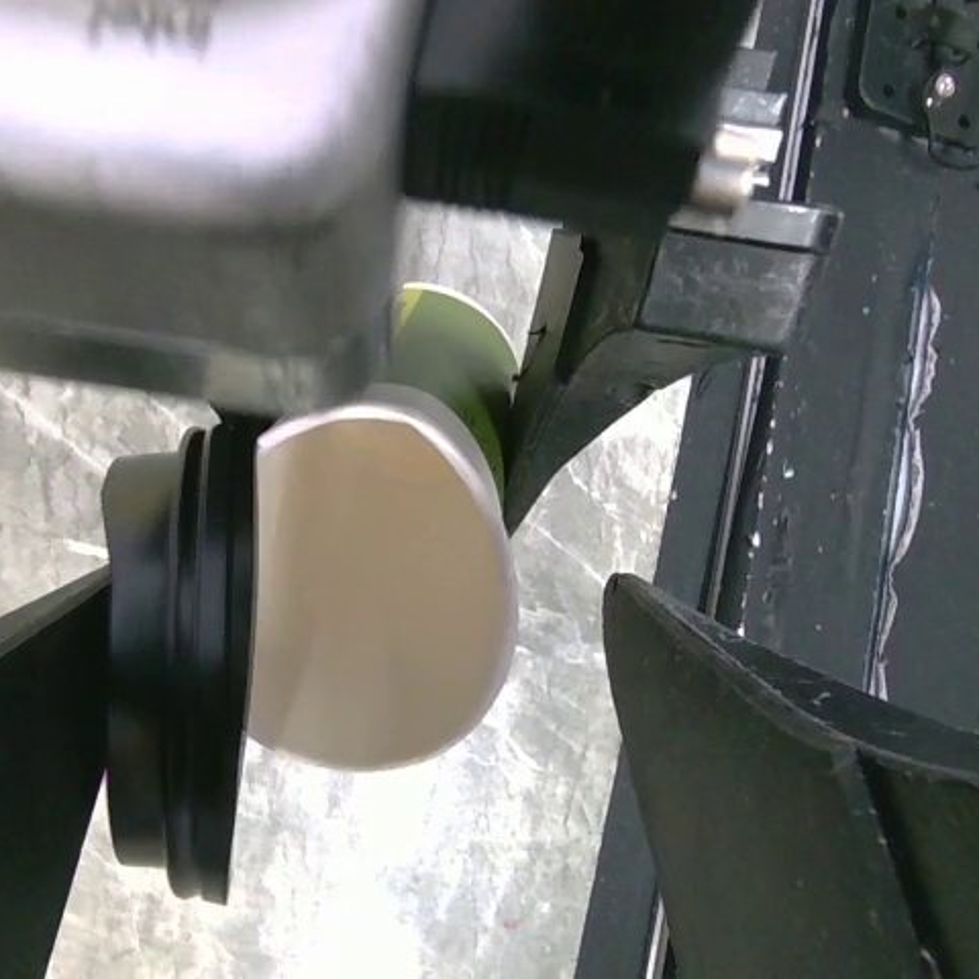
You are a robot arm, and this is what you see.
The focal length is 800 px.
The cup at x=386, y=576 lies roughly 0.3 in from the fingertips.
